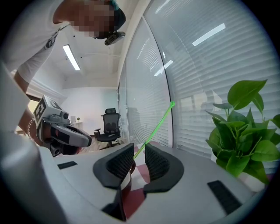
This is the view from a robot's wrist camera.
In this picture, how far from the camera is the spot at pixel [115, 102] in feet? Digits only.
10.6
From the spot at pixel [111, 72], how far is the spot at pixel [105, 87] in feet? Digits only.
3.2
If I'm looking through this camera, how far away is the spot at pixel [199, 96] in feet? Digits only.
0.7
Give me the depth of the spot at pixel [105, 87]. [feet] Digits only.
10.2
